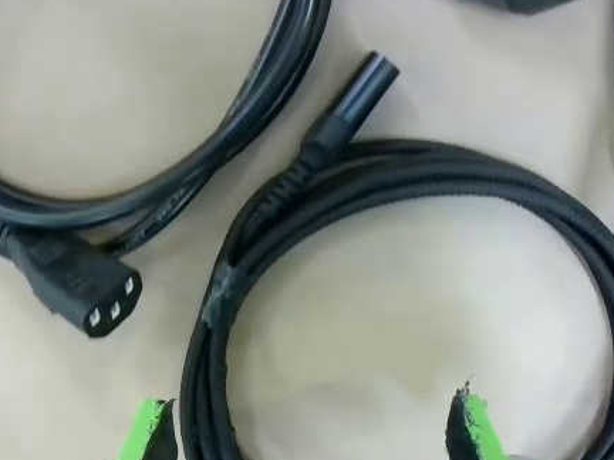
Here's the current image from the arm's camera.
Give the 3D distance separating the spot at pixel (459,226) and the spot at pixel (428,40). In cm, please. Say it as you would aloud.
Six centimetres.

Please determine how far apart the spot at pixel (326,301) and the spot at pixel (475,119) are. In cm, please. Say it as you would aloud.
Seven centimetres.

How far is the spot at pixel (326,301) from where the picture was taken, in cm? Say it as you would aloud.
Sixteen centimetres.

